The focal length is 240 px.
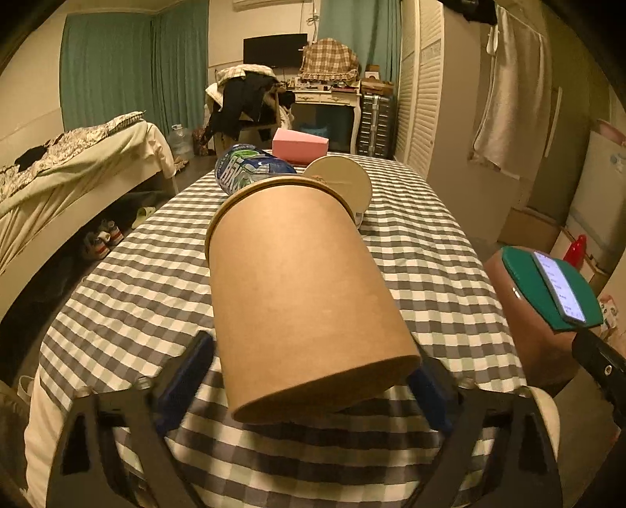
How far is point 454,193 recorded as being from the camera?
1.07 meters

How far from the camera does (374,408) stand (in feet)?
0.34

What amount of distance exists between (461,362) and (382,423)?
0.07 m

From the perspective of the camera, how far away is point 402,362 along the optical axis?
63 millimetres

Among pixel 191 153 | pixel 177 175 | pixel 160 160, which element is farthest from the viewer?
pixel 191 153

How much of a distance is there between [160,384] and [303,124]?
2.72 meters

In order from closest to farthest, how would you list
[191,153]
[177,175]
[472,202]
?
[472,202]
[177,175]
[191,153]

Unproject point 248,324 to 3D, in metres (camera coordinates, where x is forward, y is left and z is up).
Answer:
(0.069, 0.016, -0.017)

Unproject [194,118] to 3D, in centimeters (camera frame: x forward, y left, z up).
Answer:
(252.5, 146.8, 198.9)

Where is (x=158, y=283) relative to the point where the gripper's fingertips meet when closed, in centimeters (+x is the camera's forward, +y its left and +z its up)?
(3.9, 11.8, 2.2)

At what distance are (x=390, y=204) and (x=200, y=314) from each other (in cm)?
24.4

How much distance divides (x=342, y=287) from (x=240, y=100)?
1.66 metres

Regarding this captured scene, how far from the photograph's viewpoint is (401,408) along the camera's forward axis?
101 millimetres

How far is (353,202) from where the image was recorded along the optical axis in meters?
0.23

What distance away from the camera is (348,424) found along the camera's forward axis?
9.7 cm

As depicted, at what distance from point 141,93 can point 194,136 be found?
1.23 metres

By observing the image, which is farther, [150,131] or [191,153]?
[191,153]

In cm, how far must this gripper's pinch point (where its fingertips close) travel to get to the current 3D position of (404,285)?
9.0

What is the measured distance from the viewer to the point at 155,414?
55 mm

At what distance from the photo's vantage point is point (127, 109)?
1926 millimetres

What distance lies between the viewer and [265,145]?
216.7 centimetres

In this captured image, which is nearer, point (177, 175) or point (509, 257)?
point (509, 257)

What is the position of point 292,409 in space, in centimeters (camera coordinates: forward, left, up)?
(6.8, 0.4, -4.6)

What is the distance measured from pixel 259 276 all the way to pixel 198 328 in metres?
0.09

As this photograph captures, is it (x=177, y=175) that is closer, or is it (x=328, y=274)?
(x=328, y=274)

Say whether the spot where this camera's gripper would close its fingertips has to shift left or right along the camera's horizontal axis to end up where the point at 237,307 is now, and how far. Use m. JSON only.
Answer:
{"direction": "left", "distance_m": 0.021}

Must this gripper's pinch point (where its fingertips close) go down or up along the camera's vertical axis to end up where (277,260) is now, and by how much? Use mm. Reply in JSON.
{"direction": "up", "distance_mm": 37}
